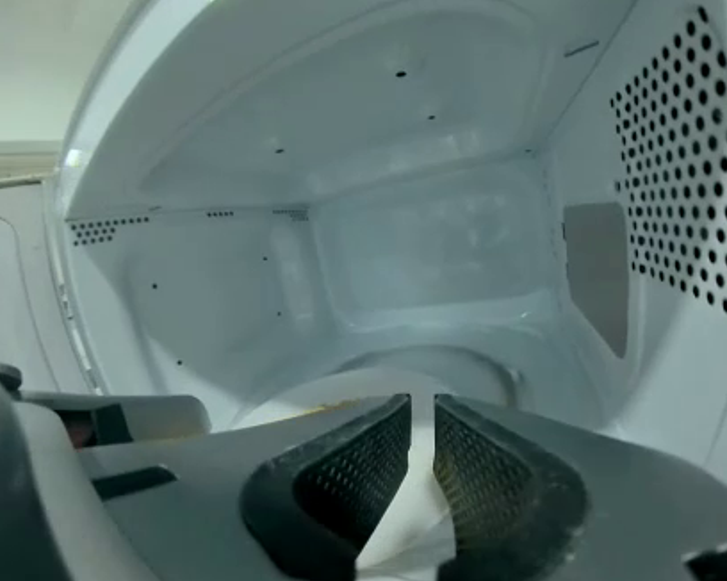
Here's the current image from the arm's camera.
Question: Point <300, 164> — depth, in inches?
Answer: The z-distance from the camera to point <300, 164> is 8.6 inches.

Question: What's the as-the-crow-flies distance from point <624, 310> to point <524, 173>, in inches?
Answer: The distance separating point <624, 310> and point <524, 173> is roughly 7.7 inches.

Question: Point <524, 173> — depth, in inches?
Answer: In camera coordinates, point <524, 173> has a depth of 8.6 inches.

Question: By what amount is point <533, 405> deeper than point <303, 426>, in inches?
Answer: Along the optical axis, point <533, 405> is offset behind point <303, 426> by 2.4 inches.

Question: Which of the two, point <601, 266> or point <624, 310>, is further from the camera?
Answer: Of point <601, 266> and point <624, 310>, the camera is farther from point <601, 266>.

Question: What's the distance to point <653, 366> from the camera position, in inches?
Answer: From the lens, point <653, 366> is about 2.3 inches away.

